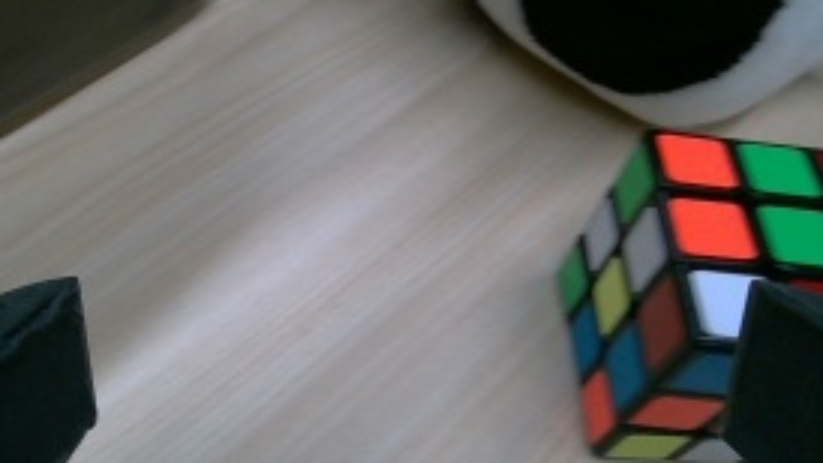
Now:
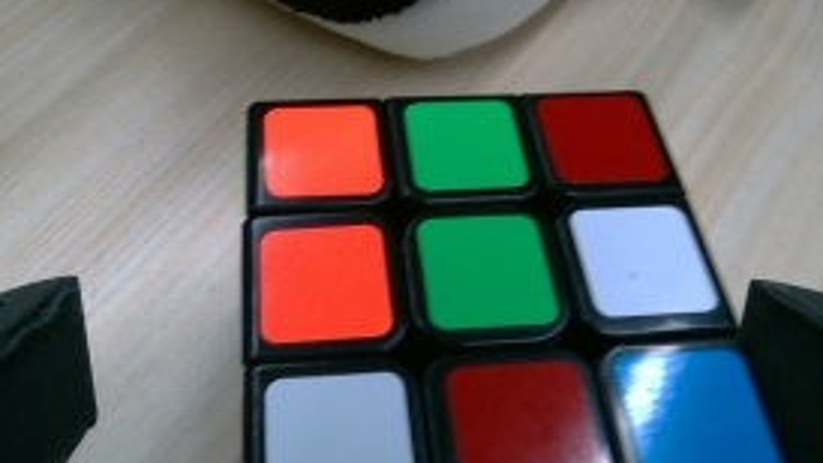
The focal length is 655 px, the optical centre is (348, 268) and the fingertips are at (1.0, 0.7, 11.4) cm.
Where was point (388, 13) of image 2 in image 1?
[661, 91]
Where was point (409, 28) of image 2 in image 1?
[671, 104]
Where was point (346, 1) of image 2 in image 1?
[637, 78]
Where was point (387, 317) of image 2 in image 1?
[753, 250]
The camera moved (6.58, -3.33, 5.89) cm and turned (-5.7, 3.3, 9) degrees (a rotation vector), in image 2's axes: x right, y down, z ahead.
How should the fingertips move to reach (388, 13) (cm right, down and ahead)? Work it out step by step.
Same point in image 1: (661, 91)
Lens distortion: small
Without the rotation = (661, 91) rotated by (5.7, -3.3, -9) degrees = (590, -21)
Disparity in x = 590 − 388 = 202 px
Pixels from centre = 590 − 348 = 242 px
Depth = (focal length × move right − pixels from centre × move ahead) / disparity = (655 × 6.58 − 242 × 5.89) / 202 = (4309.9 − 1425.38) / 202 = 2884.52 / 202 = 14.3 cm
Right of the camera = (x − centre x) × depth / focal length = (388 − 348) × 14.3 / 655 = 0.9 cm
Down from the camera = (y − centre y) × depth / focal length = (13 − 268) × 14.3 / 655 = -5.6 cm
From the fingertips = (right, down, depth) − fingertips = (0.9, -5.6, 14.3) − (1.0, 0.7, 11.4) = (-0.1, -6.3, 2.9) cm
If I closed now, would that point be between the fingertips? no
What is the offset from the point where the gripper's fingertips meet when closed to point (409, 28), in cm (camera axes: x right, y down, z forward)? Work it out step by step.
Same point in image 1: (671, 104)
Lens distortion: small
Without the rotation = (671, 104) rotated by (5.7, -3.3, -9) degrees = (601, -9)
Disparity in x = 601 − 409 = 192 px
Pixels from centre = 601 − 348 = 253 px
Depth = (focal length × move right − pixels from centre × move ahead) / disparity = (655 × 6.58 − 253 × 5.89) / 192 = (4309.9 − 1490.17) / 192 = 2819.73 / 192 = 14.7 cm
Right of the camera = (x − centre x) × depth / focal length = (409 − 348) × 14.7 / 655 = 1.4 cm
Down from the camera = (y − centre y) × depth / focal length = (28 − 268) × 14.7 / 655 = -5.4 cm
From the fingertips = (right, down, depth) − fingertips = (1.4, -5.4, 14.7) − (1.0, 0.7, 11.4) = (0.4, -6.1, 3.3) cm
If I closed now, would that point be between the fingertips? no
